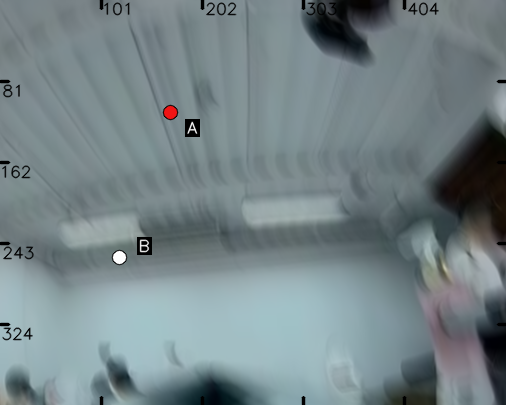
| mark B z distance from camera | 10.6 feet |
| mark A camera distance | 6.0 feet |
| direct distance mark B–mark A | 8.5 feet |
